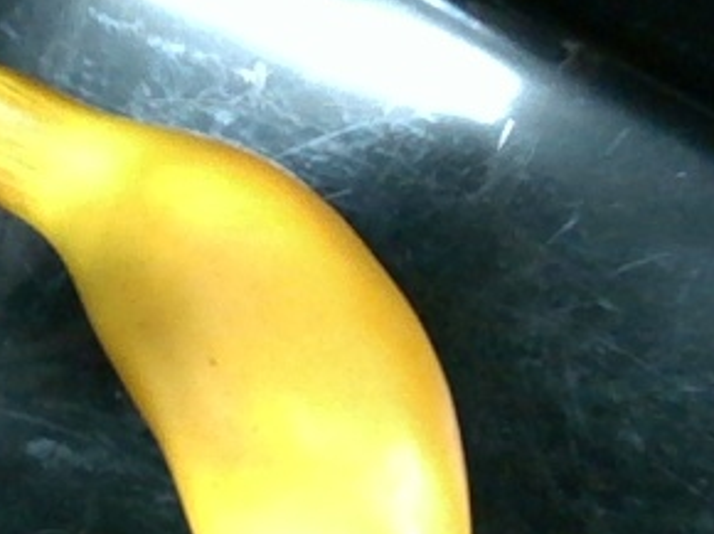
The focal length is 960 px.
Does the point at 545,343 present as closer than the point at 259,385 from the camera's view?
No

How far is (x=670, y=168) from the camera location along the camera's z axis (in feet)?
0.474

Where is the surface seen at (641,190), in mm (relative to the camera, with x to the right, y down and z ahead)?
(41, -11, 145)

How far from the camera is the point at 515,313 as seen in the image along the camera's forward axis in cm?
14.7

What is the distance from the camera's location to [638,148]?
144 millimetres

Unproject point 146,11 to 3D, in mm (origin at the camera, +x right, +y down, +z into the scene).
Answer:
(-31, -37, 140)

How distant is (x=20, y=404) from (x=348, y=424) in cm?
6.3

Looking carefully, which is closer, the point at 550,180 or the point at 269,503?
the point at 269,503

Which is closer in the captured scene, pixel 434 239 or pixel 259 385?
pixel 259 385

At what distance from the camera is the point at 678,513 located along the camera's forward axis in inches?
5.96

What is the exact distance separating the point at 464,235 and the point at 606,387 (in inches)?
1.26

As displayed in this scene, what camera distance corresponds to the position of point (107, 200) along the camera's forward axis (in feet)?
0.390

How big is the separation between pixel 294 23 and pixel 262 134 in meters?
0.016

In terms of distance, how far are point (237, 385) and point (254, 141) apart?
4.5cm

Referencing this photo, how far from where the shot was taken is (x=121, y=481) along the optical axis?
14.8cm

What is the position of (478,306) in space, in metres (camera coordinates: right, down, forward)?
(0.018, 0.006, 0.146)

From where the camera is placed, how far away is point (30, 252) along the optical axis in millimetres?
143

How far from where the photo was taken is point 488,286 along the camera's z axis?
0.146m

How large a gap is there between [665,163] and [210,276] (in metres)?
0.071

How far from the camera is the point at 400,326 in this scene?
118 millimetres
